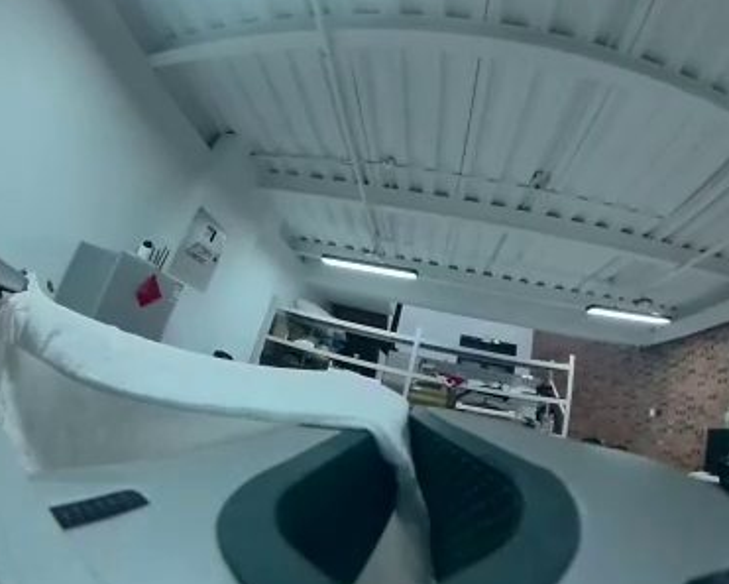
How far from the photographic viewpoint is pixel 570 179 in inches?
66.49

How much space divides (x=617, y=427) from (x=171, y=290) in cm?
588.8

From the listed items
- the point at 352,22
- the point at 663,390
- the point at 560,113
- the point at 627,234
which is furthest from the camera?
the point at 663,390

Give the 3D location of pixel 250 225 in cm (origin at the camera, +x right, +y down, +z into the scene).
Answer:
(-114.2, -64.5, 282.4)

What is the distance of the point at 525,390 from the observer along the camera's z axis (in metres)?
3.138

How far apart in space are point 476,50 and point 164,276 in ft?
6.766

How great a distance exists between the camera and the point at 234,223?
260.2 centimetres

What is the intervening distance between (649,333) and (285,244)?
17.729 feet

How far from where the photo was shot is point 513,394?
303.3 centimetres

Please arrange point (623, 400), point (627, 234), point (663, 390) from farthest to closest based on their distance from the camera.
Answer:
point (623, 400) → point (663, 390) → point (627, 234)

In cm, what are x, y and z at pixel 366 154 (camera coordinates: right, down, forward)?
(-0.2, -108.1, 216.8)

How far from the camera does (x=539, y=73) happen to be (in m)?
1.107

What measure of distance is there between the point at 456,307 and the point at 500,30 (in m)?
3.425

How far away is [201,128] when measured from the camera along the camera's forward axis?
211.6 cm

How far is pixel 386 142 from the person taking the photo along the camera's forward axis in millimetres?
1986

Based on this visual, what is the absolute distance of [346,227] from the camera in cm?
348.4

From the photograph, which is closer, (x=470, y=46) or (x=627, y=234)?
(x=470, y=46)

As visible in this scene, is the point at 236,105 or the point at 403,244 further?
the point at 403,244

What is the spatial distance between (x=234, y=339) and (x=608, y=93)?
3.698m

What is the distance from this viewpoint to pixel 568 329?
3582 mm

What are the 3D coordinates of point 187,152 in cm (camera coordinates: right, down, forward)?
(-145.5, -108.0, 207.4)

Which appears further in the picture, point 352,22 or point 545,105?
point 545,105

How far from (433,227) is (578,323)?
269.2 centimetres
